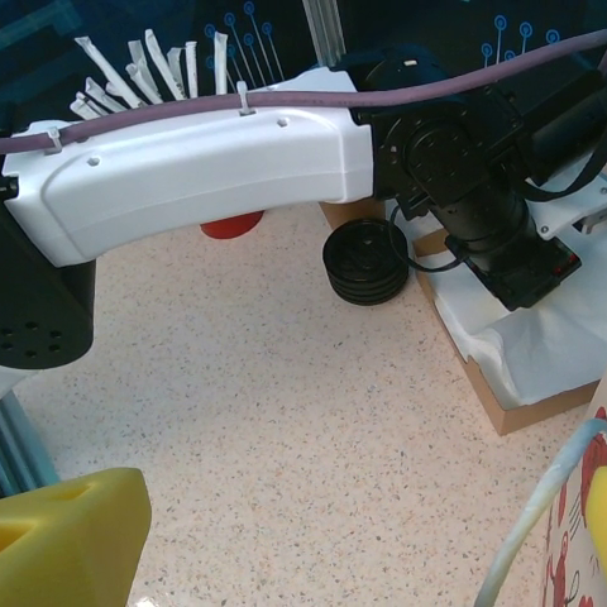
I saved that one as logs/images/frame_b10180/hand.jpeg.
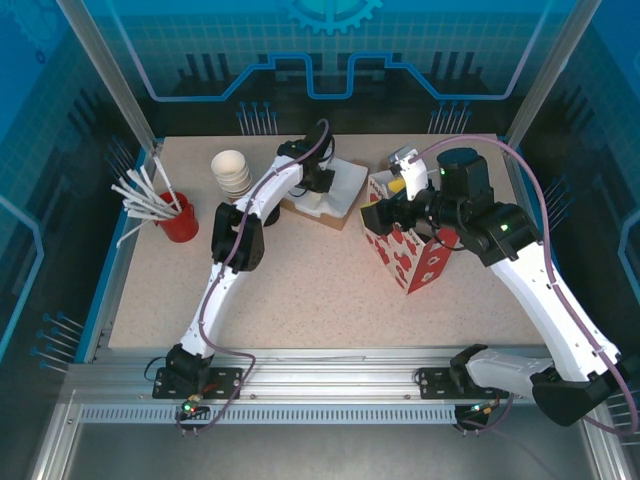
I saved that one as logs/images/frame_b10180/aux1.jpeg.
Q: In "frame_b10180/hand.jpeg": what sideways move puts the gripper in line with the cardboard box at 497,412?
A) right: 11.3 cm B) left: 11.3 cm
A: A) right: 11.3 cm
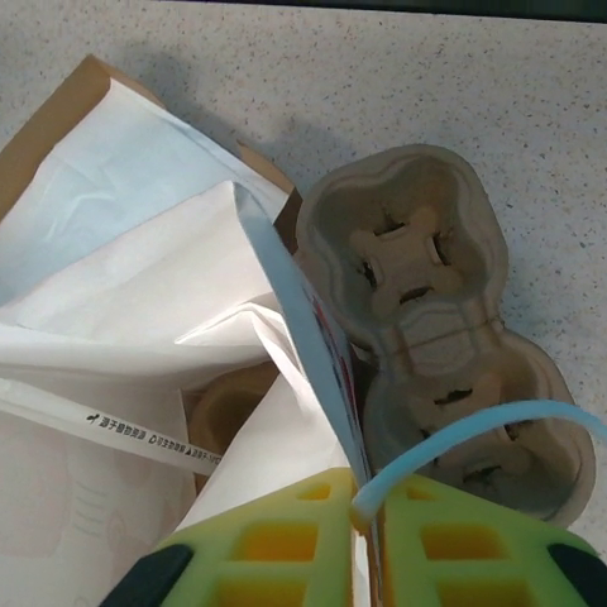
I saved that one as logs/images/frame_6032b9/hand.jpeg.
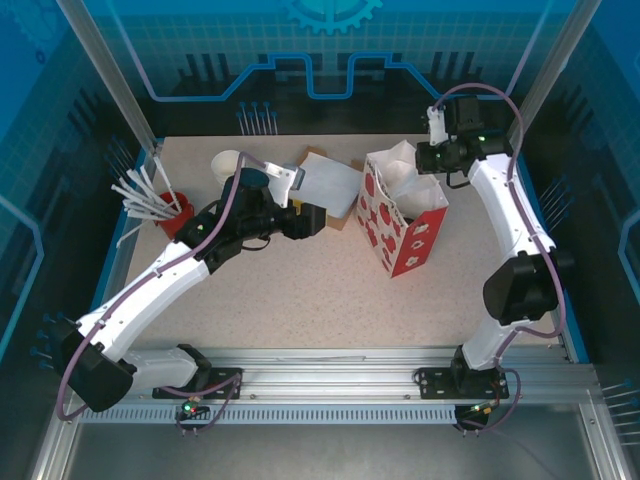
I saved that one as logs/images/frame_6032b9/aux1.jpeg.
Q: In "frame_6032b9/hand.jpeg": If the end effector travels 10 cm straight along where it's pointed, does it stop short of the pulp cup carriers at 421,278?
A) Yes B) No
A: A) Yes
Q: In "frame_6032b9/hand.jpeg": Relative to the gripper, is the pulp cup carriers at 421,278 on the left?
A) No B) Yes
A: A) No
